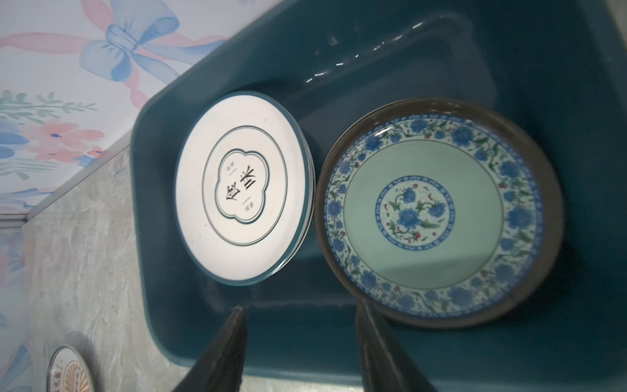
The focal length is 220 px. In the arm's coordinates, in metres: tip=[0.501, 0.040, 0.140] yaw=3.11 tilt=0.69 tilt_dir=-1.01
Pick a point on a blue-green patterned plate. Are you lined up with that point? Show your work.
Blue-green patterned plate: at (438, 199)
Going straight down, the gripper lands at: (348, 273)
Gap right in the picture ≈ 0.066 m
Gap up in the picture ≈ 0.055 m
Picture right, in the arm's axes = (cos(yaw), sin(yaw)) = (cos(3.11), sin(3.11)) = (-1.000, 0.032)
Picture up, in the arm's axes = (-sin(yaw), cos(yaw)) = (-0.032, -1.000)
Move = gap right · picture right + gap up · picture up = 0.066 · (-1.000, 0.032) + 0.055 · (-0.032, -1.000) = (-0.068, -0.053) m
Goal = tip + move = (0.501, 0.040) + (-0.068, -0.053) = (0.433, -0.013) m
Length of the move = √((-0.068)² + (-0.053)²) = 0.086 m
Lined up (within 0.02 m)? 0.086 ≥ 0.02, so no
